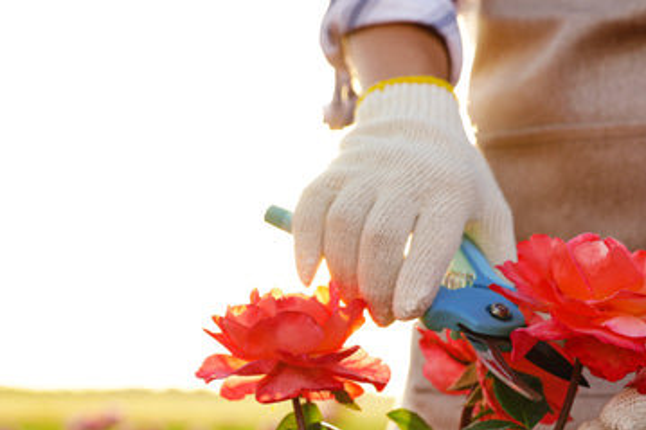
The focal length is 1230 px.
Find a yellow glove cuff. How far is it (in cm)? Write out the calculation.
Location: (407, 80)
Opposite edges: (360, 96), (447, 81)
Apparent span = sqrt((447 - 360)^2 + (96 - 81)^2) = 88 px
Physical span: about 6.3 cm
Distance from the camera = focal length * physical span / apparent span = 1230 * 6.3 / 88 = 88.1 cm
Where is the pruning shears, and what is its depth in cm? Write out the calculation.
Location: (474, 312)
Opposite edges: (272, 207), (571, 373)
Apparent span = sqrt((571 - 272)^2 + (373 - 207)^2) = 342 px
Physical span: about 20.0 cm
Distance from the camera = focal length * physical span / apparent span = 1230 * 20.0 / 342 = 71.9 cm
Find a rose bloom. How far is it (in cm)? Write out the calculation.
Location: (292, 349)
Opposite edges: (202, 364), (384, 364)
Apparent span = 384 - 202 = 182 px
Physical span: about 9.7 cm
Distance from the camera = focal length * physical span / apparent span = 1230 * 9.7 / 182 = 65.6 cm
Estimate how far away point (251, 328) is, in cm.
64.1
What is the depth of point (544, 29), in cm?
97.7
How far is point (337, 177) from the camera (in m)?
0.821
